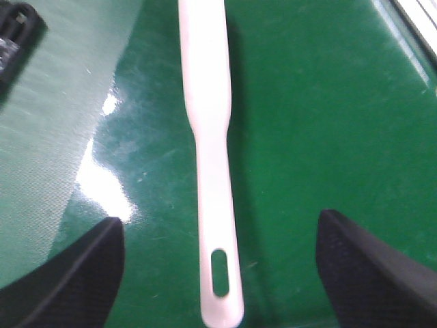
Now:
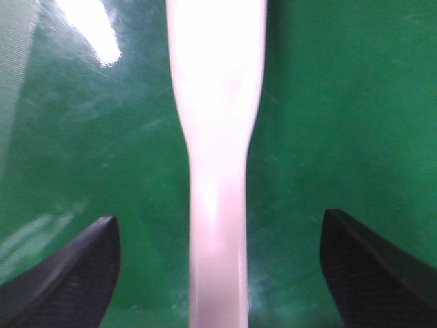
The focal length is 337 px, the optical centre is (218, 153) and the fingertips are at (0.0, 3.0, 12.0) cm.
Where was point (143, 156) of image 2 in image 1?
[165, 173]
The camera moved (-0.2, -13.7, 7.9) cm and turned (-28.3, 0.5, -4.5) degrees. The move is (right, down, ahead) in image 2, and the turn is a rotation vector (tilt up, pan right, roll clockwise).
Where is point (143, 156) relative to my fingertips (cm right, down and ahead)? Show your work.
Match in image 1: (165, 173)
Lens distortion: small
Without the rotation = (165, 173) rotated by (28.3, -0.5, 4.5) degrees = (162, -8)
Parallax in y = -8 − 156 = -164 px
Pixels from centre = -8 − 153 = -161 px
Depth = (focal length × move down − pixels from centre × move ahead) ÷ parallax = (337 × (-13.7) − (-161) × 7.9) ÷ (-164) = (-4616.9 − (-1271.9)) ÷ (-164) = -3345 ÷ (-164) = 20.4 cm
Right of the camera = (x − centre x) × depth ÷ focal length = (143 − 218) × 20.4 ÷ 337 = -4.5 cm
Down from the camera = (y − centre y) × depth ÷ focal length = (156 − 153) × 20.4 ÷ 337 = 0.2 cm
Offset = (right, down, depth) − fingertips = (-4.5, 0.2, 20.4) − (0.0, 3.0, 12.0) = (-4.5, -2.8, 8.4) cm
Between the fingers? no
